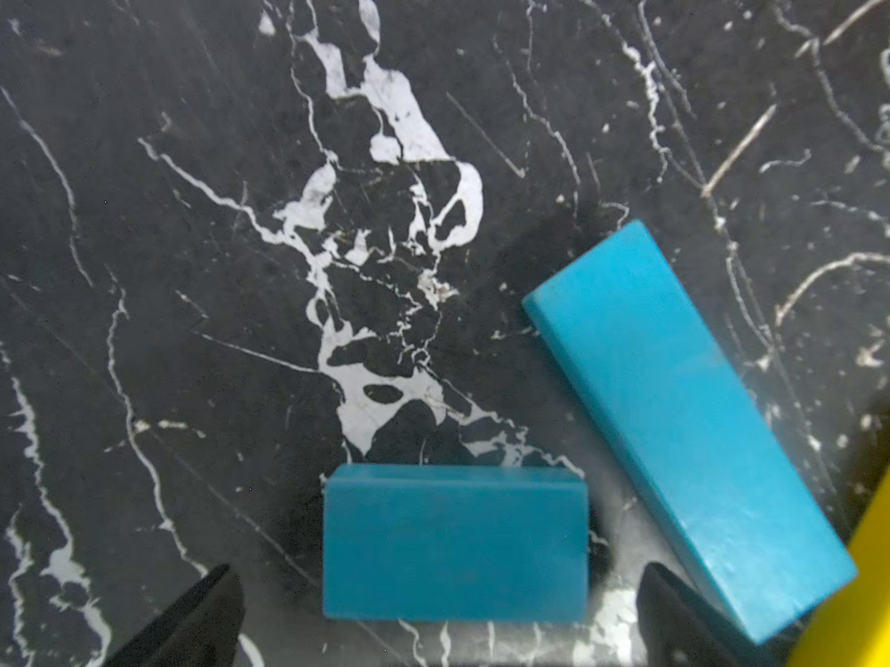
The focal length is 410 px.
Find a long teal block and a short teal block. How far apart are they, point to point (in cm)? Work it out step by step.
Long teal block: pixel (687, 424), depth: about 8.9 cm
Short teal block: pixel (455, 542), depth: about 9.1 cm
Gap across the image: about 5.6 cm
Depth gap = 9.1 - 8.9 = 0.2 cm
Total distance = sqrt(gap across the image^2 + depth gap^2) = sqrt(5.6^2 + 0.2^2) = 5.6 cm
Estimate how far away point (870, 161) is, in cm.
10.3
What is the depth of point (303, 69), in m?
0.104
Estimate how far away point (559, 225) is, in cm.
10.4
